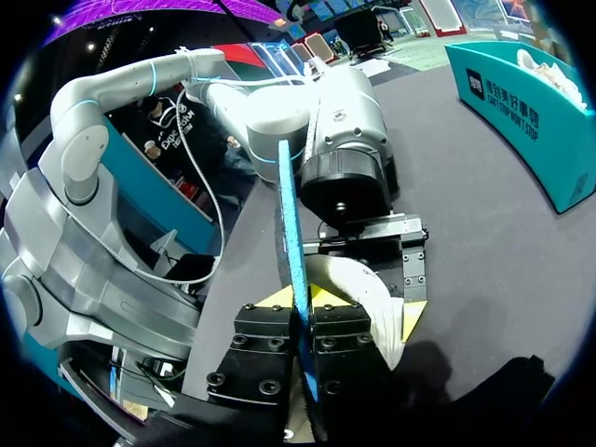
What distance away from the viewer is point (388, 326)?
4.52 inches

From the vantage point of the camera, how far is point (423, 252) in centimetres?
14.8

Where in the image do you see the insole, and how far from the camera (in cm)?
(291, 234), 10.5 cm

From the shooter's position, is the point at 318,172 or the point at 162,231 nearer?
the point at 318,172

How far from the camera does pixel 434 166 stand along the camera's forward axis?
251 millimetres

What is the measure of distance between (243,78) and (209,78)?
5009 millimetres

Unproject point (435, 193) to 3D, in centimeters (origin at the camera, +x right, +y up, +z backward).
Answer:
(18.2, 2.8, -22.4)

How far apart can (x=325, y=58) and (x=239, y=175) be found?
22.112ft

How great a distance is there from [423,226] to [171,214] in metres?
2.625

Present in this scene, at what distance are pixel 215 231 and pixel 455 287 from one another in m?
2.824

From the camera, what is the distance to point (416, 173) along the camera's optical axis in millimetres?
265

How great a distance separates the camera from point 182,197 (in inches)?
92.54

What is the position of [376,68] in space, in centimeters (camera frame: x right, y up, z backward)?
(182.7, 357.5, -362.4)

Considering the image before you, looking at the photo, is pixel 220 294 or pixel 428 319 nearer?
pixel 428 319

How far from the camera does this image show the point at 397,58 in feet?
11.735

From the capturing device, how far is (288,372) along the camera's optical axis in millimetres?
55

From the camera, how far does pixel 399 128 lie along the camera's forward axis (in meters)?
0.365

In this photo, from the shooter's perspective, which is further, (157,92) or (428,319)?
(157,92)
